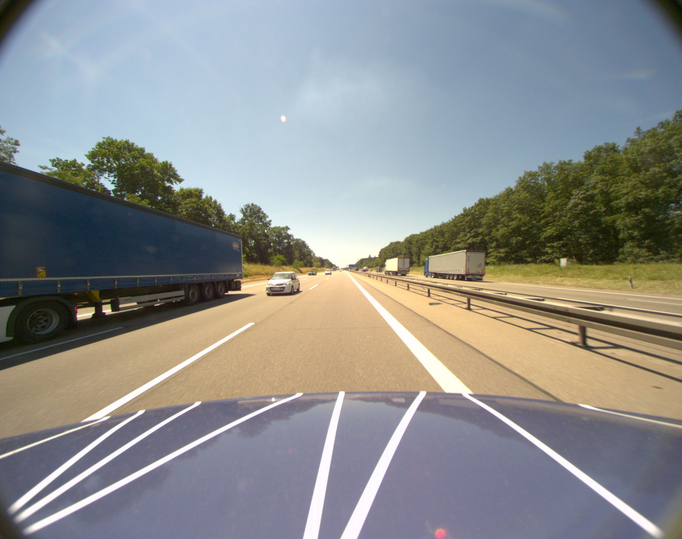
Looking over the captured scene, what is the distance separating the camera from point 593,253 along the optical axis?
37959mm

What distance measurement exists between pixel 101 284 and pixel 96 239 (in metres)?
1.30

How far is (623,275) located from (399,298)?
23870 millimetres

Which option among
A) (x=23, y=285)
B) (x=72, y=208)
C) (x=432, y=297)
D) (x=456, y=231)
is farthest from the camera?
(x=456, y=231)

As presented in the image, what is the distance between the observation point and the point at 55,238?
5924mm

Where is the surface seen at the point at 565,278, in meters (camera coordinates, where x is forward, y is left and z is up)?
(26.49, -24.69, -0.69)

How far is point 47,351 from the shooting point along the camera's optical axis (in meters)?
5.40

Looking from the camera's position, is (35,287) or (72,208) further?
(72,208)

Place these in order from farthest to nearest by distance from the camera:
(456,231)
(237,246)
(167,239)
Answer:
(456,231)
(237,246)
(167,239)

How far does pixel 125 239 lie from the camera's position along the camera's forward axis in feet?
25.7

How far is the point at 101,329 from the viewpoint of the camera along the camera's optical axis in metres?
7.43

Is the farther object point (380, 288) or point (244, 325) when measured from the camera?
point (380, 288)

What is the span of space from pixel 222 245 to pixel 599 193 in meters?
52.2

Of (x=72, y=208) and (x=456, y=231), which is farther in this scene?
(x=456, y=231)

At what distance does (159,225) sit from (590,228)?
54.8 metres

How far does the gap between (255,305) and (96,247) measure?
6.02m

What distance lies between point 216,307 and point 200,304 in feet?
6.70

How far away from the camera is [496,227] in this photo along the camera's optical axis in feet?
185

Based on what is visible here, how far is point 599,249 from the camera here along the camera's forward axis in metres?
35.9

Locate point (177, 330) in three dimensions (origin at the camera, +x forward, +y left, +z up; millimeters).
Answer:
(6995, 4820, -1695)

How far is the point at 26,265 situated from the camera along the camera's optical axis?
5352 millimetres

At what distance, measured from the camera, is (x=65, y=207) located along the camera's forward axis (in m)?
6.18

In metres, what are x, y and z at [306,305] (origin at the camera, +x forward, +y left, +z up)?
(11.07, 1.65, -1.53)
